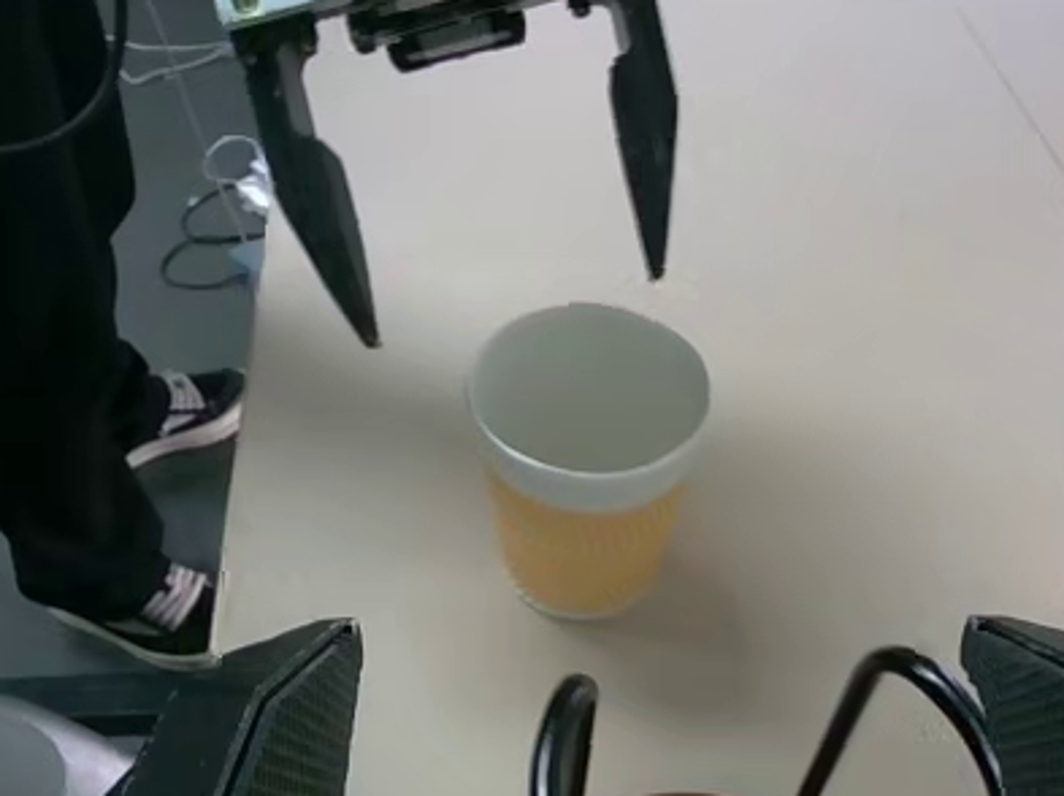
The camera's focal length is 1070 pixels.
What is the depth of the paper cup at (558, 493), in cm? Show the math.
Physical span ≈ 9.9 cm
Opposite edges: (526, 598), (616, 309)
Apparent span = sqrt((616 - 526)^2 + (598 - 309)^2) = 303 px
Depth = focal length * physical span / apparent span = 1070 * 9.9 / 303 = 35.0 cm
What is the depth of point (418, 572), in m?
0.38
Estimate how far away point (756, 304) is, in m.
0.47
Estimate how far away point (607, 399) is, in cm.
34.1
